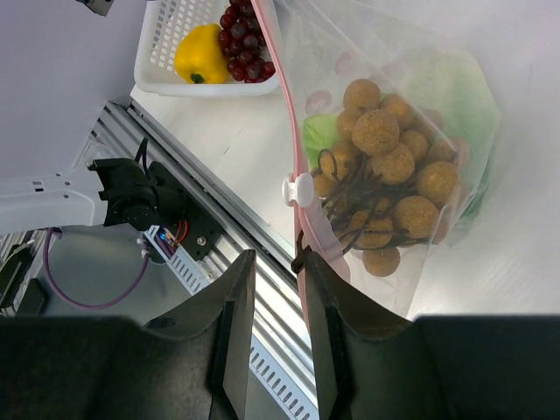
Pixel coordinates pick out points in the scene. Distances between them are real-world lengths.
The Euclidean distance from the spot at pixel (271, 112) to the spot at pixel (27, 163) measures 0.51 meters.
The real-world distance between the spot at pixel (411, 55) and the spot at pixel (110, 278) is approximately 0.62 meters.
Relative to the camera, the spot at pixel (27, 163) sits at a depth of 0.66 meters.
How much farther the spot at pixel (271, 112) is than the spot at pixel (411, 55) from the camera: 0.09 meters.
